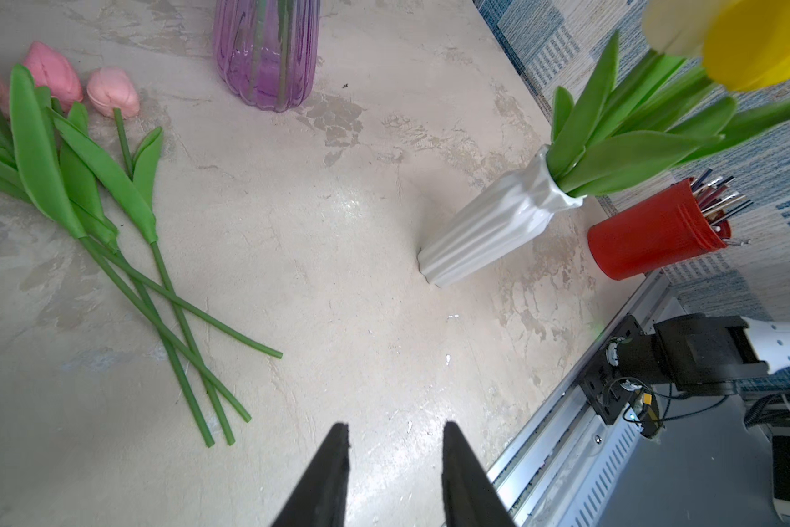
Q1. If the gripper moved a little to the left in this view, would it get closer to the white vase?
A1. no

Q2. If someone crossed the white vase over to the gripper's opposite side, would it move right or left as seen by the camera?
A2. left

